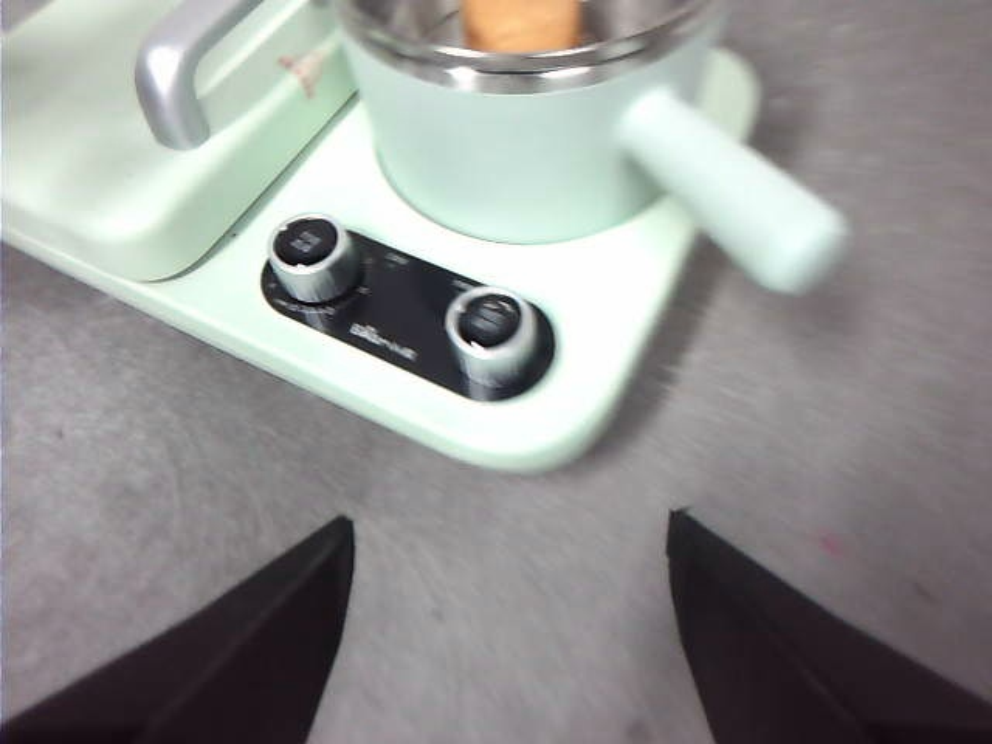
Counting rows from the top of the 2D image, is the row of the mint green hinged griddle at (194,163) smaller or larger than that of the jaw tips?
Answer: smaller
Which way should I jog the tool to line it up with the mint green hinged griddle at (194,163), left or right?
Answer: left
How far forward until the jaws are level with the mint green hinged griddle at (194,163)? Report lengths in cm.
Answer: 20.3
